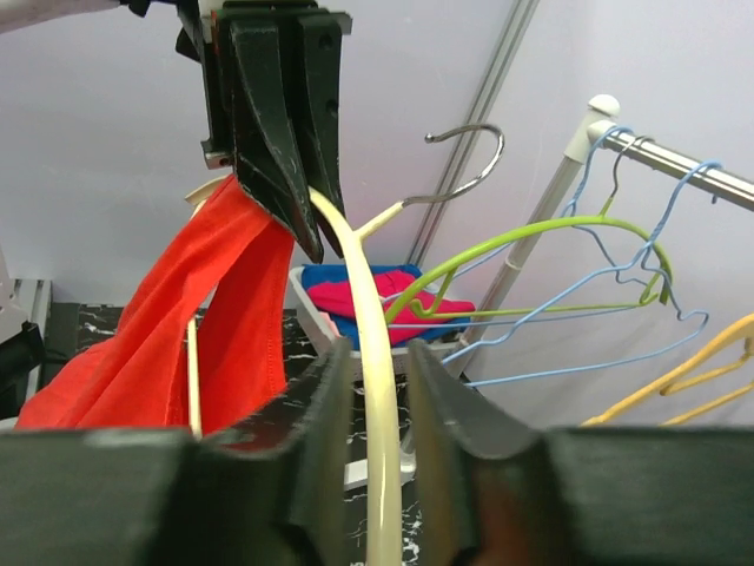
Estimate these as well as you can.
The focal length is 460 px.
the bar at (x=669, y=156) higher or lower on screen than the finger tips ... higher
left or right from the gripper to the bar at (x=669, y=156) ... right
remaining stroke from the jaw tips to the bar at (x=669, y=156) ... 0.264 m
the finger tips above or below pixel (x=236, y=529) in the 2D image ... above
